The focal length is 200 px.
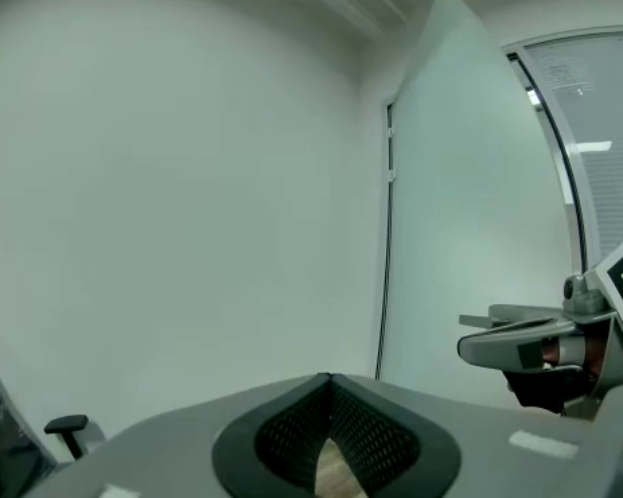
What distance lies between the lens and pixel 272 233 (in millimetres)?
897

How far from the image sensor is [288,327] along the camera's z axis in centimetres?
88.2

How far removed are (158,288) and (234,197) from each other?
17.70 inches

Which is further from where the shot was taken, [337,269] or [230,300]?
[337,269]

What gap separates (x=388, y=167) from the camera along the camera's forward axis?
44.09 inches

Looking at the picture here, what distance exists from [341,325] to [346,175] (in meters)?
0.874

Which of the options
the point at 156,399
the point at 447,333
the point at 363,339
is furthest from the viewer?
the point at 363,339

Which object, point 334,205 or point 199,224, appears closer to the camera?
point 199,224

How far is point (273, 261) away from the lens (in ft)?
2.898

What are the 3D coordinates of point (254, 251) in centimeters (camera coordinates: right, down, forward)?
(-23.5, 0.6, 83.9)

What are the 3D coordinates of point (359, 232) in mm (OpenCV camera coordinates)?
(275, -100, 1143)

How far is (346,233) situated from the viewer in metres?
1.146

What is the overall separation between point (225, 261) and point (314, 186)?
1.927 feet

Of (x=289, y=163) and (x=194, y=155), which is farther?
(x=289, y=163)

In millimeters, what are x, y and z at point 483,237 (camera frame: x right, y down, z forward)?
(685, -69, 662)

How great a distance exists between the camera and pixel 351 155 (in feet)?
4.150

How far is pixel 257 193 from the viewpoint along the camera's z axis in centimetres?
87.4

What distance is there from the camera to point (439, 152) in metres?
0.897

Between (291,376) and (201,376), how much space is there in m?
0.409

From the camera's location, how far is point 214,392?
25.48 inches

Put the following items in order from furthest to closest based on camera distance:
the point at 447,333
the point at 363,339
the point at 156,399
the point at 363,339 → the point at 447,333 → the point at 156,399

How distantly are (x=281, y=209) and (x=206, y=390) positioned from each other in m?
0.831

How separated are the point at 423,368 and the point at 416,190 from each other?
2.872 ft
